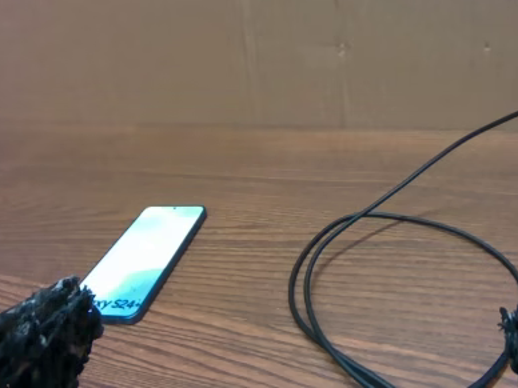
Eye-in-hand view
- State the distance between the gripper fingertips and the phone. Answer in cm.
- 33.7 centimetres
